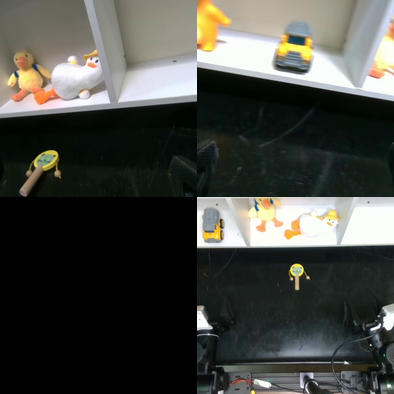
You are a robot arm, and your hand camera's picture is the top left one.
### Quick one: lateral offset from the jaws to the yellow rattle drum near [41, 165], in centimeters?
9.1 cm to the left or so.

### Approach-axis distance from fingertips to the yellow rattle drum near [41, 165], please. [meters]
0.160 m in the pointing direction.

